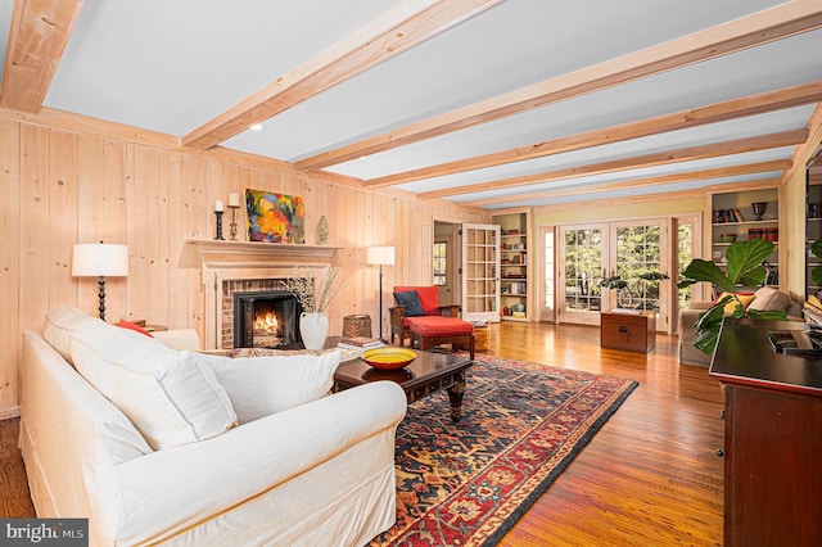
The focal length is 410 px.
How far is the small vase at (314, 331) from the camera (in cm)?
296.2
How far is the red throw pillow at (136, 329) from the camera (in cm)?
222.5
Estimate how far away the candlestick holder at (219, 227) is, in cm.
406.2
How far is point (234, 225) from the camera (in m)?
4.270
